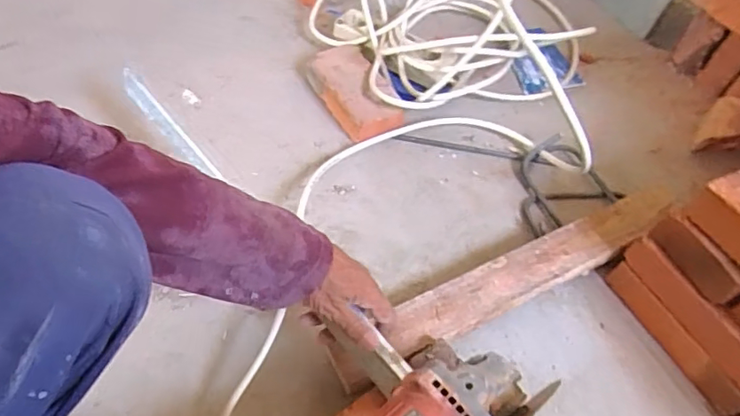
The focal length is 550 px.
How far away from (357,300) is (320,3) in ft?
2.009

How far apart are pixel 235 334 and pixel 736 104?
2.605 ft

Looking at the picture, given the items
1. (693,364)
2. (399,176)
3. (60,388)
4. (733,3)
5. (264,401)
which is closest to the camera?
(60,388)

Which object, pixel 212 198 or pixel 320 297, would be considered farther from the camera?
pixel 320 297

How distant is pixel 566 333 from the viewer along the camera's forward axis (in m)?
0.666

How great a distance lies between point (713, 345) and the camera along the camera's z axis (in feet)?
2.065

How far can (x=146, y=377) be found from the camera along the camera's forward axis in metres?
0.559

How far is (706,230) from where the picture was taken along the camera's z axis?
1.944 feet

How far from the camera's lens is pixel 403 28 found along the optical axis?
844 millimetres

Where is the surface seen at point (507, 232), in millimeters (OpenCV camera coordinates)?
(173, 32, 736)

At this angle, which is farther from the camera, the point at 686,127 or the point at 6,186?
the point at 686,127

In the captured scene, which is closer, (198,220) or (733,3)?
(198,220)

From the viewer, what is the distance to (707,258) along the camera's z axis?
23.47 inches

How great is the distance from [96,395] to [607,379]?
0.550 meters

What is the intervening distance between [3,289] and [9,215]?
0.034 meters

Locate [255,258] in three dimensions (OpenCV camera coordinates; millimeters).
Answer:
(-99, 43, 464)

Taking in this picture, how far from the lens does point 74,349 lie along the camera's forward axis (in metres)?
0.262

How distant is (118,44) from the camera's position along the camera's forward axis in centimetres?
83.7

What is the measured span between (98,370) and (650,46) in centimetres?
102.4

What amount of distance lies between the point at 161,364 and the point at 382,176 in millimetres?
378

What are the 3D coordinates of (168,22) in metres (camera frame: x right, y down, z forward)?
(-0.332, -0.303, 0.877)

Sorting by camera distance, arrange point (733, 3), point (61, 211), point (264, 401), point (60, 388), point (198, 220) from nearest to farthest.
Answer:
point (61, 211) → point (60, 388) → point (198, 220) → point (264, 401) → point (733, 3)

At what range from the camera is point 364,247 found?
0.705 meters
